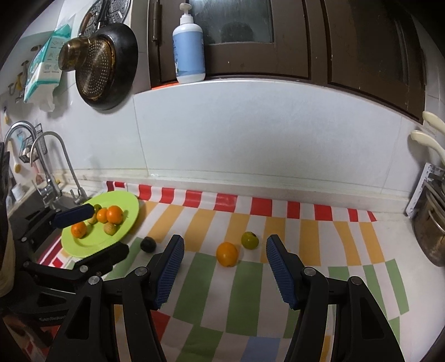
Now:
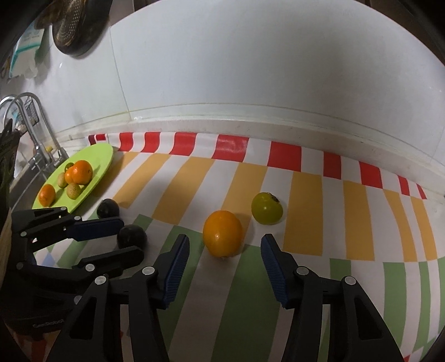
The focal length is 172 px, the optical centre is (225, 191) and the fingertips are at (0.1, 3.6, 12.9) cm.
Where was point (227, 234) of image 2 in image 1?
[230, 254]
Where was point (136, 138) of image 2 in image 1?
[154, 191]
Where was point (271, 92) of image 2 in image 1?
[251, 164]
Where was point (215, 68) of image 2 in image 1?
[215, 148]
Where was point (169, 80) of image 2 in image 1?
[182, 151]
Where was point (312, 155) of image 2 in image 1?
[279, 204]
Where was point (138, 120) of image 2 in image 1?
[155, 176]
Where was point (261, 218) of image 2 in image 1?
[247, 245]
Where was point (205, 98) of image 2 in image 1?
[208, 167]
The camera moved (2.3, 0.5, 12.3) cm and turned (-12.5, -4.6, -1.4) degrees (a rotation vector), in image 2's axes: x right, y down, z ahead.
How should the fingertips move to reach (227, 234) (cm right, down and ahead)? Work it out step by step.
Same point in image 1: (230, 254)
Lens distortion: too large to triangulate
Depth: about 12.1 cm
Right of the camera = (x - centre x) * depth / focal length = (227 - 225) * 12.1 / 172 = 0.1 cm
Down from the camera = (y - centre y) * depth / focal length = (234 - 191) * 12.1 / 172 = 3.0 cm
From the fingertips = (right, down, depth) - fingertips = (0.1, 3.0, 12.1) - (0.1, 3.6, 12.9) = (0.0, -0.6, -0.8) cm
Between the fingers? yes
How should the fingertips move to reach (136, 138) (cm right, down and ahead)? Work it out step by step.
Same point in image 1: (154, 191)
Lens distortion: too large to triangulate
Depth: about 27.3 cm
Right of the camera: about -16.2 cm
Down from the camera: about -9.7 cm
From the fingertips = (right, down, depth) - fingertips = (-16.2, -9.7, 27.3) - (0.1, 3.6, 12.9) = (-16.3, -13.3, 14.4) cm
Between the fingers? no
